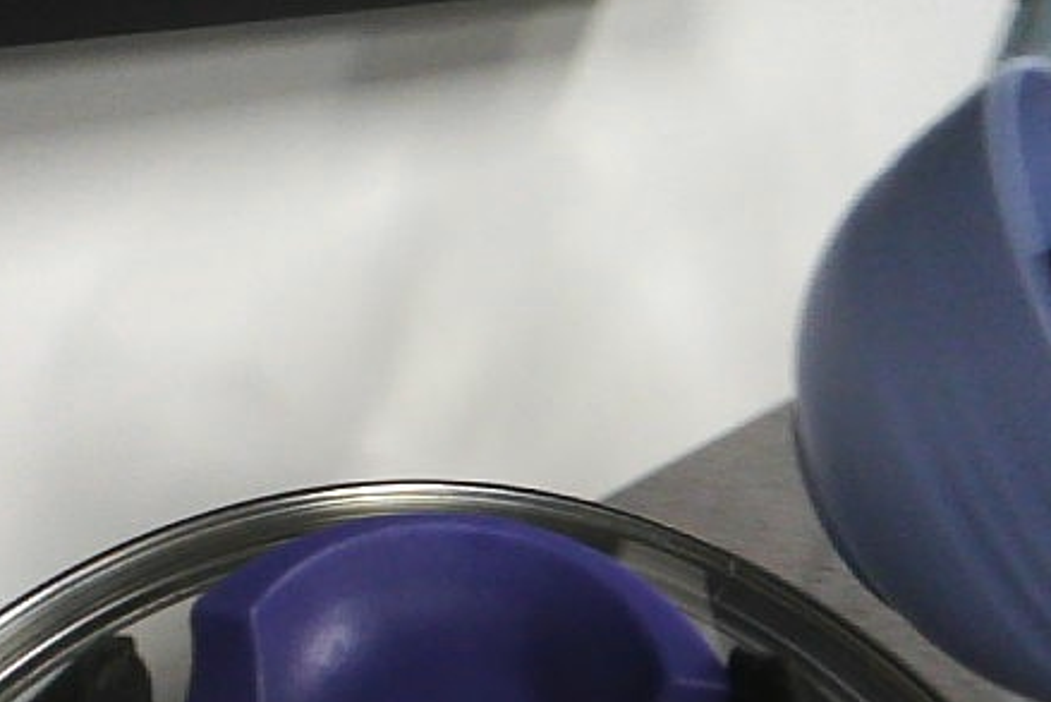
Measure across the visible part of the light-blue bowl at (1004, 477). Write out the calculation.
True size ~ 12.1 cm
Edges: (999, 75), (999, 681)
Size in the image = 681 - 75 = 606 px
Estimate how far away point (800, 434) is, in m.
0.263
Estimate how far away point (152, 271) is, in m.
0.364
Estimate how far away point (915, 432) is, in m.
0.224
